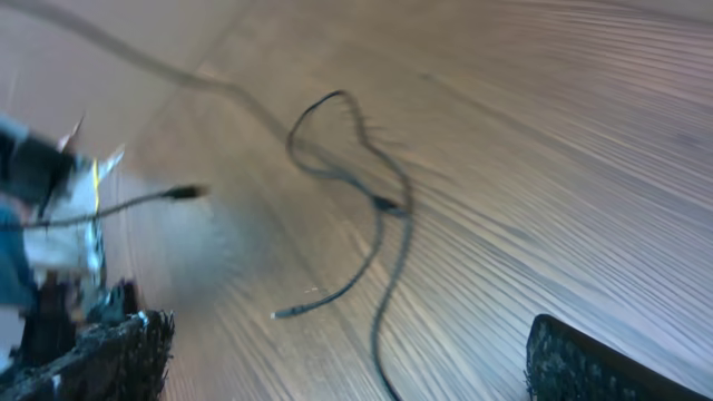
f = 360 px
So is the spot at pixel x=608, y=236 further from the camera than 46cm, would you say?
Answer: no
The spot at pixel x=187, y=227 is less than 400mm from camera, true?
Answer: no
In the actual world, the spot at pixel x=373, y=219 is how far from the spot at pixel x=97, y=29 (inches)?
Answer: approximately 30in
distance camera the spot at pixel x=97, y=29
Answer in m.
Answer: approximately 0.76m
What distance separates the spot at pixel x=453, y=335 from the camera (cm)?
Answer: approximately 33cm
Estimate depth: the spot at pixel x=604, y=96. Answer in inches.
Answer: approximately 14in
